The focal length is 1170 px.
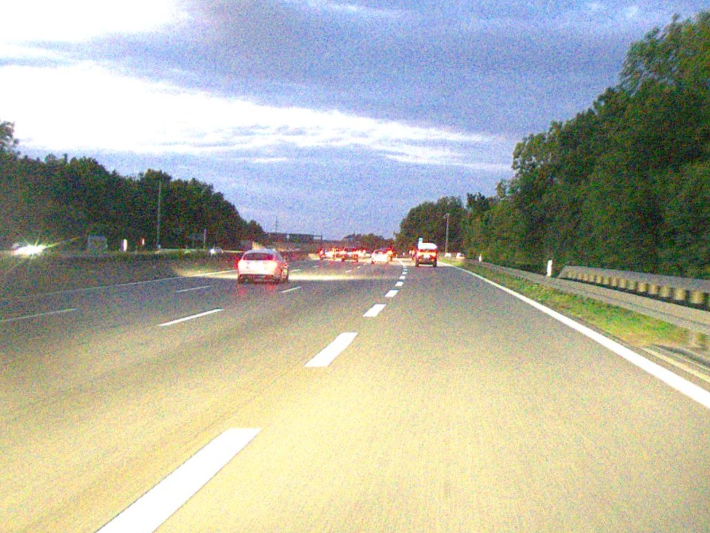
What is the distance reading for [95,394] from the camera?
1305 centimetres

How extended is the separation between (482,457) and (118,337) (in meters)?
13.0

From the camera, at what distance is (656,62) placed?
45.9 meters

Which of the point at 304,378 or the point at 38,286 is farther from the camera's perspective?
the point at 38,286

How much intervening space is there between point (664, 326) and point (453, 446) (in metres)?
11.6

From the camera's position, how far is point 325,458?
8.91m

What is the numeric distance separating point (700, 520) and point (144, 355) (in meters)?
12.1

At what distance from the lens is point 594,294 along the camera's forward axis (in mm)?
28612

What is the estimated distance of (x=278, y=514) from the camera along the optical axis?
699cm

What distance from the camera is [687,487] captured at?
7.63 m

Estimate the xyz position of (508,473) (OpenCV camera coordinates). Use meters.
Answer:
(1.08, 1.38, 8.21)

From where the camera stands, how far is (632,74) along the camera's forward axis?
46.2m

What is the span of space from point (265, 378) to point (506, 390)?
10.1 feet

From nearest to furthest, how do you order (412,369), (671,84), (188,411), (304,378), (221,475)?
1. (221,475)
2. (188,411)
3. (304,378)
4. (412,369)
5. (671,84)

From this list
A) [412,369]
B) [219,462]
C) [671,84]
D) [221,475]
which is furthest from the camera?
[671,84]

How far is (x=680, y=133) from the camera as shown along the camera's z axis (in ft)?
113

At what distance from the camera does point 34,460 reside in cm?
898

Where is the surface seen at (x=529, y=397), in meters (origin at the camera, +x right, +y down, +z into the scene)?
(1.88, 1.35, 12.57)

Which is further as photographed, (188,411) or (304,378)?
(304,378)

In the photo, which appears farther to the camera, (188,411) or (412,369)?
(412,369)

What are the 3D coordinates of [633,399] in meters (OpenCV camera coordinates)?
(2.97, 1.36, 12.33)

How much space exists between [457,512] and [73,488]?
2.61 m

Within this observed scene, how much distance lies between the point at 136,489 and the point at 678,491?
11.5 feet
